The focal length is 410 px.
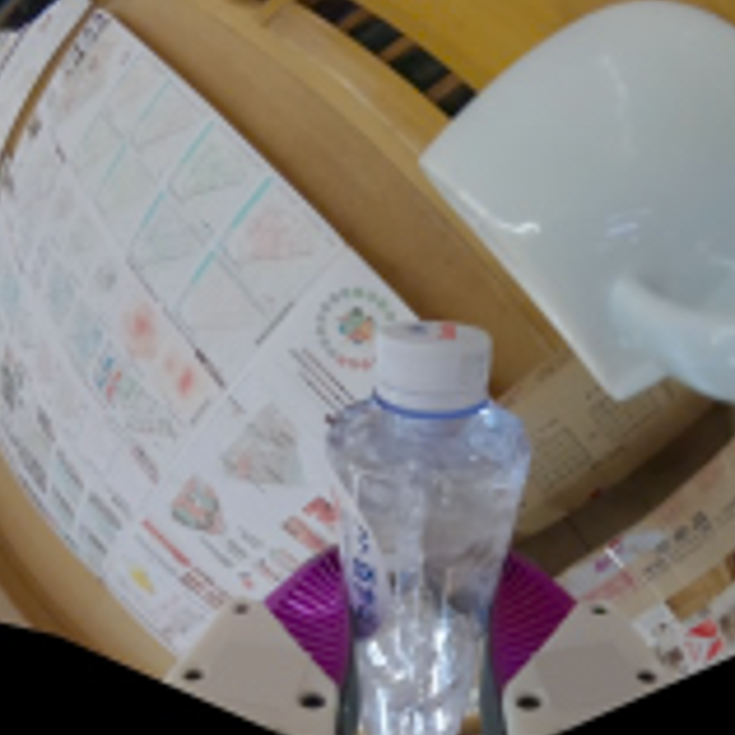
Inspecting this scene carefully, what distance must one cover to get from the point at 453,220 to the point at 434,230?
0.022 metres

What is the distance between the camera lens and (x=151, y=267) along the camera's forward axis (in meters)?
0.475

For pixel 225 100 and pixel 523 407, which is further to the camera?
pixel 225 100

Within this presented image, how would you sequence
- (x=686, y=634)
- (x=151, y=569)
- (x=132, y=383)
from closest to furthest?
(x=686, y=634) < (x=132, y=383) < (x=151, y=569)

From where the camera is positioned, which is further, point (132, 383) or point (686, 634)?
point (132, 383)

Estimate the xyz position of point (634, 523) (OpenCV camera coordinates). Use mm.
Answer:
(178, 105, 217)

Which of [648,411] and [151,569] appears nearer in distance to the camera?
[648,411]

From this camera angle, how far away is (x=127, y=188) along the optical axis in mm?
448

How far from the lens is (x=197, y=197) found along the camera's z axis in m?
0.429

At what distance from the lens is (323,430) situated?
47.7 cm

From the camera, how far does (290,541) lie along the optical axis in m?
0.566

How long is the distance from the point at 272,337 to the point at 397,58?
0.344 m

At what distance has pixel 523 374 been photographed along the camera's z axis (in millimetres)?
427

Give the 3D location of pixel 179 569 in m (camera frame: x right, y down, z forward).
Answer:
(-0.400, 0.402, 0.690)

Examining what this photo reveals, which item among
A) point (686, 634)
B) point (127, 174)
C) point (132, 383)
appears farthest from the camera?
point (132, 383)

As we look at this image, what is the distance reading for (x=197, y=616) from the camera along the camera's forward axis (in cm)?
75.1

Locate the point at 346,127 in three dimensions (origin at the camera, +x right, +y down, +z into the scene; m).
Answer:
(-0.030, -0.258, 0.384)

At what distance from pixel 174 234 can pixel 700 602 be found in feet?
3.414

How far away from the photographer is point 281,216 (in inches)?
16.26

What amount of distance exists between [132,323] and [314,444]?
1.044 feet

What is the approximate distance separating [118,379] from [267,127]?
42.6 centimetres

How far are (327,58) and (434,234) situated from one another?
0.793 feet

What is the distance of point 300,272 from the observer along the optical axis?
1.396ft
